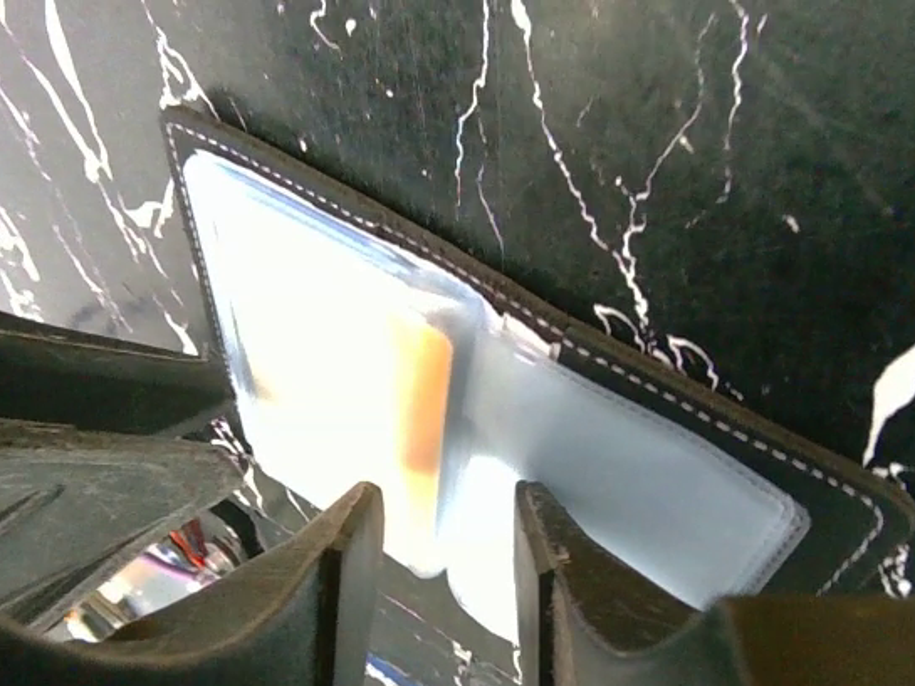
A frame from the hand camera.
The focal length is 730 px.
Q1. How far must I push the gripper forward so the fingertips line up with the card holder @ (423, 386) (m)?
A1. 0.014 metres

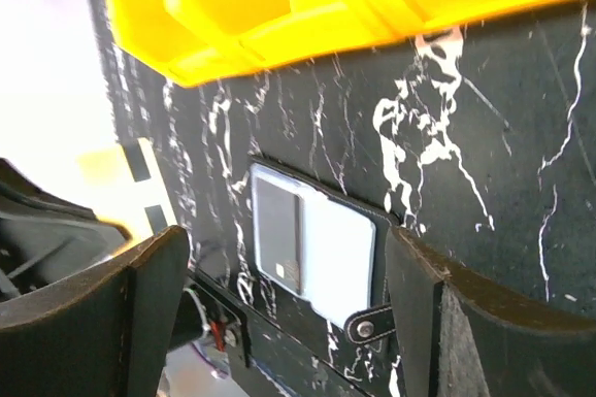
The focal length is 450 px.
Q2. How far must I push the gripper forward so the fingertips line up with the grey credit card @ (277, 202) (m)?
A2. 0.124 metres

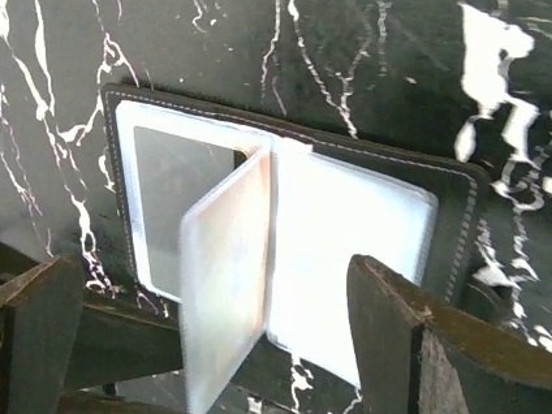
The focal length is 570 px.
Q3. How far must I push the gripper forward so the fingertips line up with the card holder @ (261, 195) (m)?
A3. 0.052 metres

